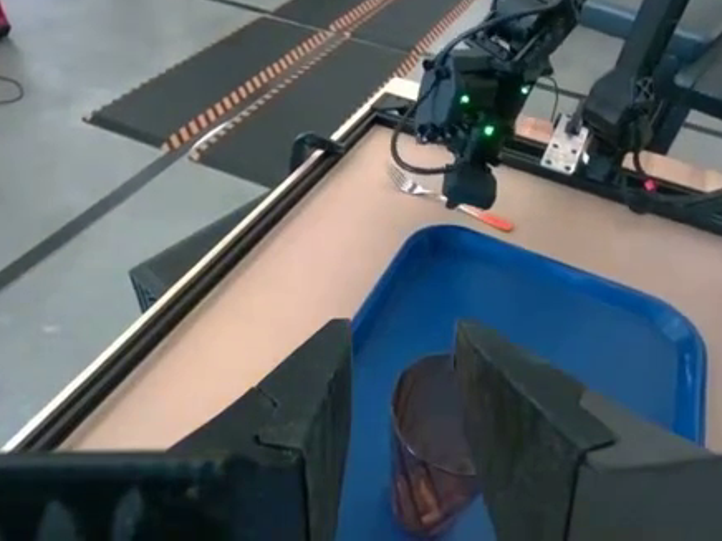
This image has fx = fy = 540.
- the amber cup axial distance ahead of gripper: 18.2 centimeters
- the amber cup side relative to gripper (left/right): right
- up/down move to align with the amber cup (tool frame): 20.2 centimeters down
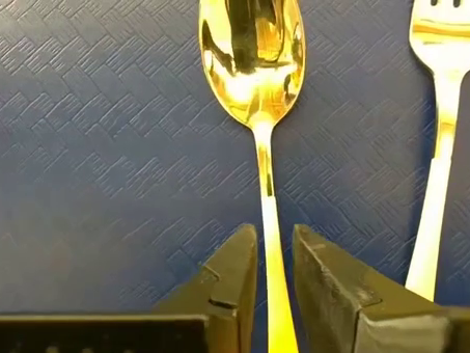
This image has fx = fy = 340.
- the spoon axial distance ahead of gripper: 2.9 centimeters
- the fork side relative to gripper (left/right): right
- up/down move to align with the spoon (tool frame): 6.5 centimeters up
